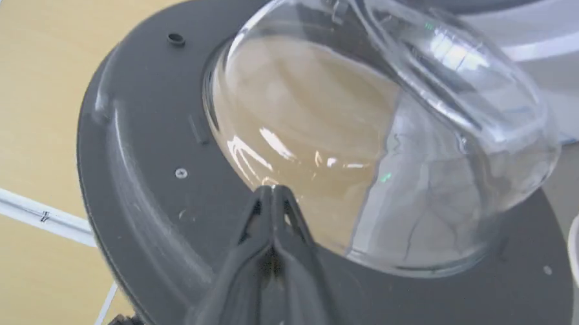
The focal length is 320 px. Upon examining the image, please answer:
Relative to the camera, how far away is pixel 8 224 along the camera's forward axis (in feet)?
2.583

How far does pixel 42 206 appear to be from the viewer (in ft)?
2.677

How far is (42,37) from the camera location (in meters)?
0.870

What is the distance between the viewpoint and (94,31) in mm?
916

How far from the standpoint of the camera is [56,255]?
815 mm

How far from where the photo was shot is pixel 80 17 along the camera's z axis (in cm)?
90.8

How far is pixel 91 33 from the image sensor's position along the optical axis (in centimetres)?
91.3
